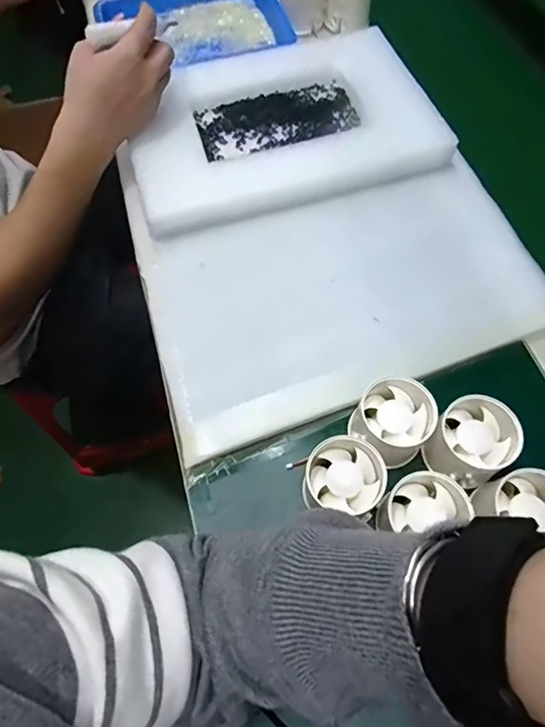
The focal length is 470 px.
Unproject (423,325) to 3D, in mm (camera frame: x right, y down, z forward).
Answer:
(128, -32, 396)

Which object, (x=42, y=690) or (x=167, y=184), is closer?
(x=42, y=690)

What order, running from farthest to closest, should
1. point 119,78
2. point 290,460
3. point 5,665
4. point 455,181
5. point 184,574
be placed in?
point 455,181, point 119,78, point 290,460, point 184,574, point 5,665

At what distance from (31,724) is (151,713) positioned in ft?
0.19

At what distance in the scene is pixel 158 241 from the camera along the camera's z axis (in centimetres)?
43.0

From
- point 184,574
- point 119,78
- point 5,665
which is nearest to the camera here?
point 5,665

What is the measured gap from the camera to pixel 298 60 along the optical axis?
0.50 meters

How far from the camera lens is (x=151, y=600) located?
21.7 cm

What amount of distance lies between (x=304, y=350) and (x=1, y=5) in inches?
24.18

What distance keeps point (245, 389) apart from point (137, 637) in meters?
0.20

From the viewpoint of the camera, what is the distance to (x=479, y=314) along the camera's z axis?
400 mm

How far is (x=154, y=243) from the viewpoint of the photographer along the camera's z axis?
43.2 cm

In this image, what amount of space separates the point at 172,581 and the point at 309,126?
445 mm

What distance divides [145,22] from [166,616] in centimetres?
47.0

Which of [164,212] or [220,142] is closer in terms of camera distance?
[164,212]

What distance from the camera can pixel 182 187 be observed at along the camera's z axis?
429mm

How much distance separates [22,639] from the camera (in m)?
0.18

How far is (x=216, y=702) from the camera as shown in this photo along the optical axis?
232mm

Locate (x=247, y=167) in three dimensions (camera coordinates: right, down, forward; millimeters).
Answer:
(-23, -186, 442)

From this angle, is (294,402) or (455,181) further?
(455,181)

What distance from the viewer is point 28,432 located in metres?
1.19

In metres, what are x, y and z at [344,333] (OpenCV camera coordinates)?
(0.060, -0.026, 0.394)

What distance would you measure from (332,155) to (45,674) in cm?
43.5
